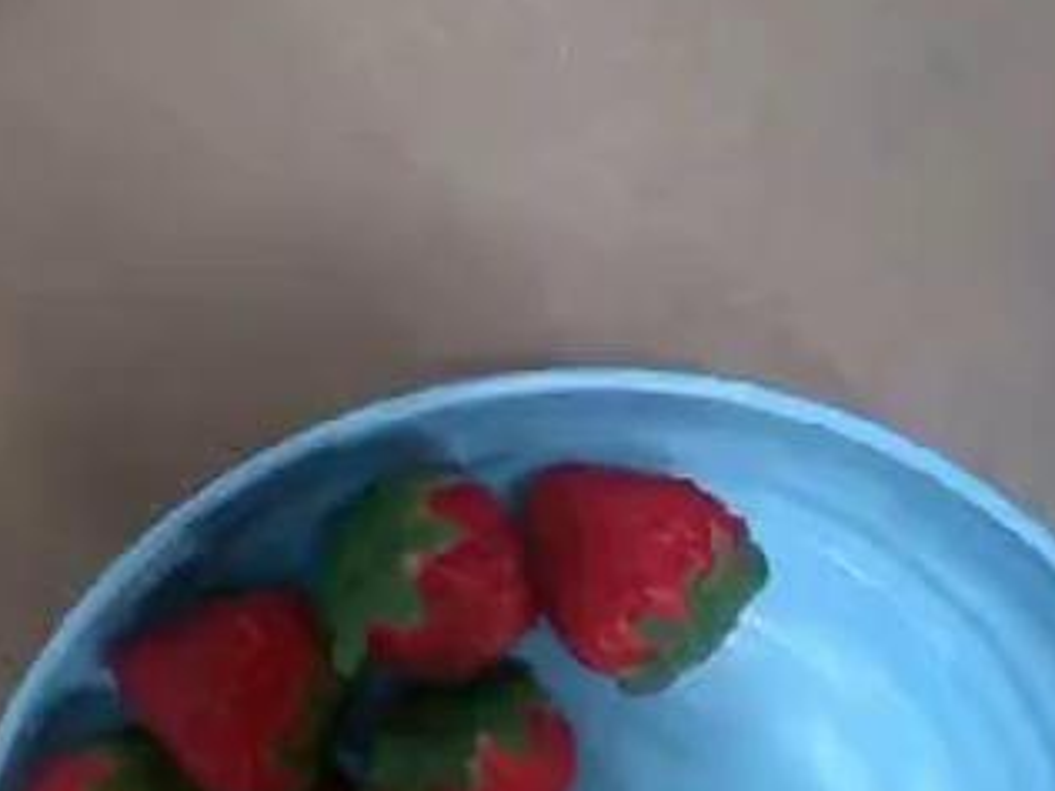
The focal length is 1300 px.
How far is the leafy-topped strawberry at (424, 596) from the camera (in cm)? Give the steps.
Real size: about 3.0 cm
Edge pixels: (392, 474), (447, 680)
Apparent size = sqrt((447 - 392)^2 + (680 - 474)^2) = 213 px
Depth = focal length * real size / apparent size = 1300 * 3.0 / 213 = 18.3 cm
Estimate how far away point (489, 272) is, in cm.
20.4
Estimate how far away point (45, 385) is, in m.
0.209
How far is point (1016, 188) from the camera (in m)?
0.199
